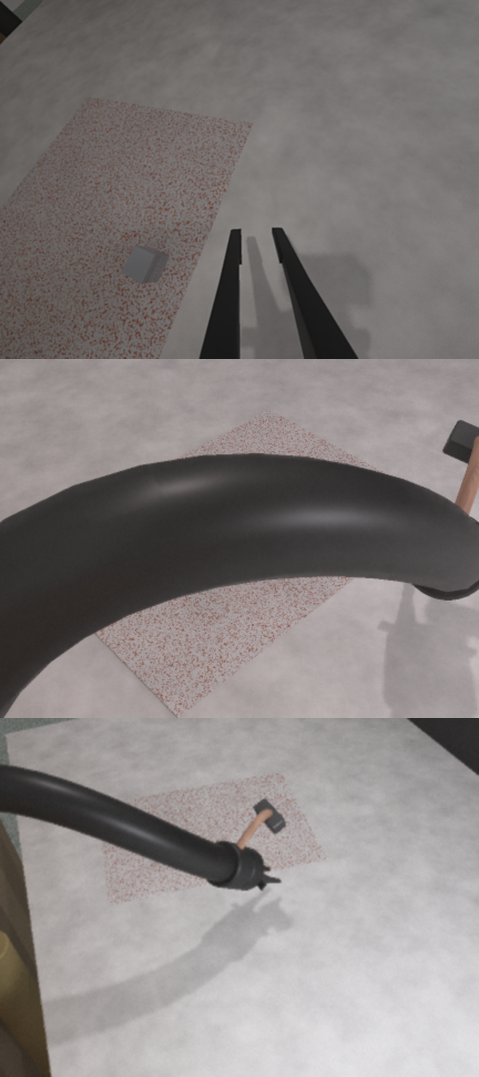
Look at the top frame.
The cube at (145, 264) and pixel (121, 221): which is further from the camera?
pixel (121, 221)

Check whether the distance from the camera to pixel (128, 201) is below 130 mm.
no

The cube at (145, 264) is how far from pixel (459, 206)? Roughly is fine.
280 mm

